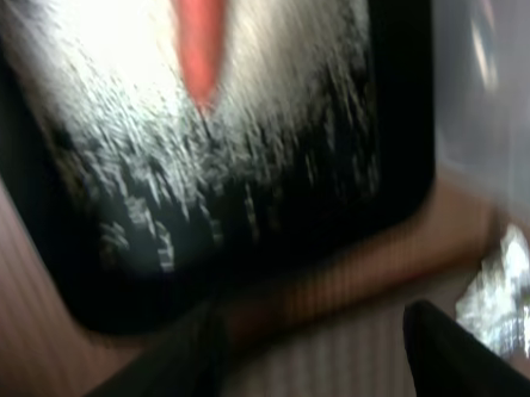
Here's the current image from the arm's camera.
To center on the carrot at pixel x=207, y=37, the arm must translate left.
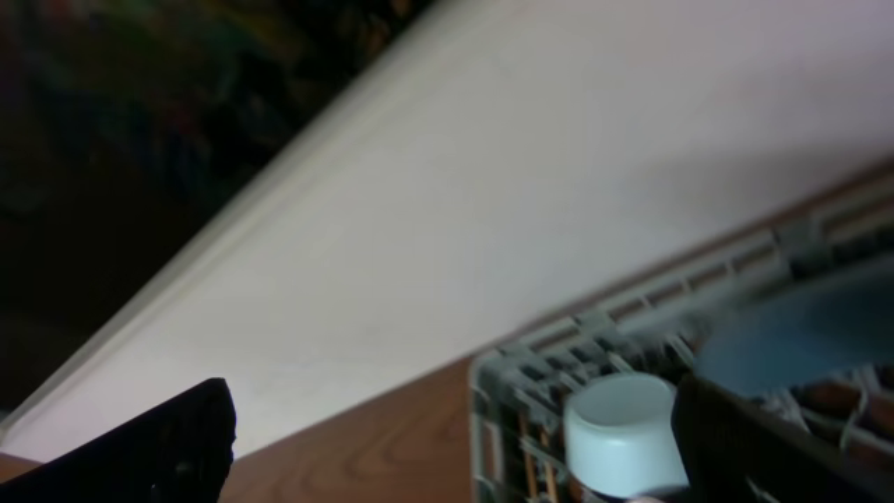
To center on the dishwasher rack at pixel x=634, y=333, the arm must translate right.
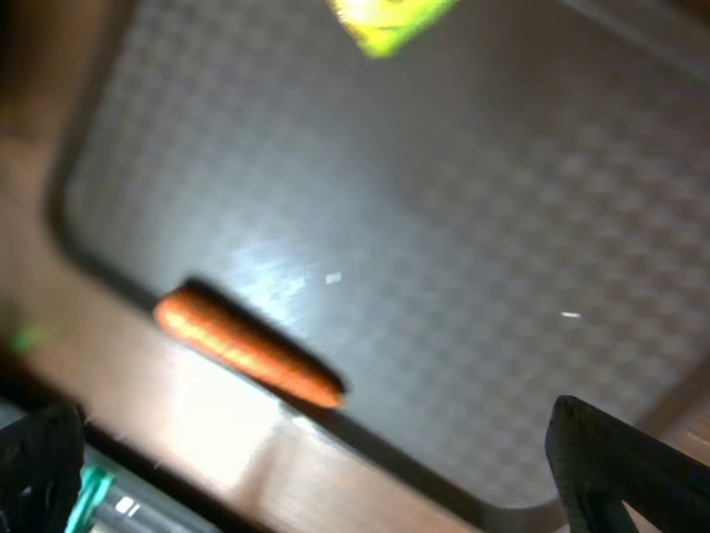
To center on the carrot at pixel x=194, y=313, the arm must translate left.
